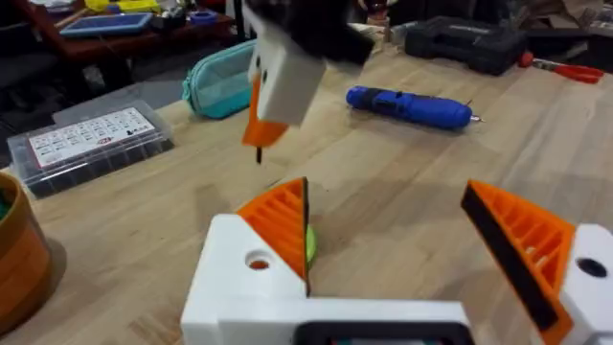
The estimated distance from the teal pouch located at (x=220, y=81) to pixel (x=104, y=39) is ninety-eight centimetres.
The camera's distance to the black tool case located at (x=464, y=43) comes out to seventy-seven centimetres.
The camera sees the teal pouch located at (x=220, y=81) at a depth of sixty centimetres.
A string stretched from the black tool case located at (x=464, y=43) to pixel (x=147, y=97) would measure one hundred twenty centimetres.
The picture puts pixel (x=104, y=39) at a depth of one hundred thirty centimetres.
Straight-line distance, pixel (x=307, y=176) to pixel (x=341, y=162): six centimetres.
